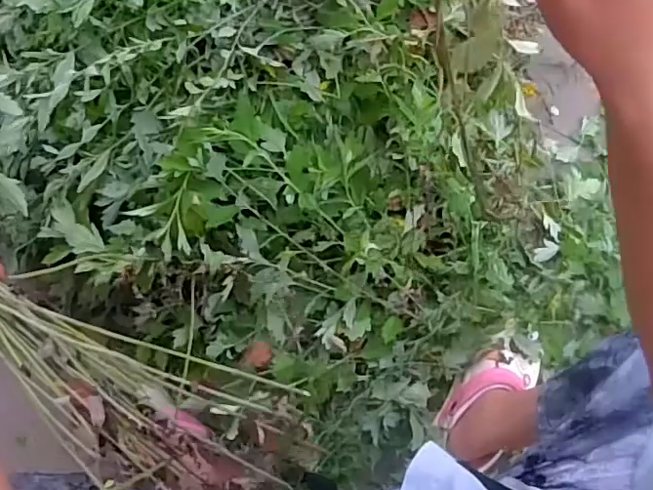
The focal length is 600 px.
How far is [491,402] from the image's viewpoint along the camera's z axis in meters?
0.735

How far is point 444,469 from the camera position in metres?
0.416

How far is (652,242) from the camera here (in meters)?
0.253

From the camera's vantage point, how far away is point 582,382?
23.80 inches

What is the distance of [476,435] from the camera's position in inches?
29.46
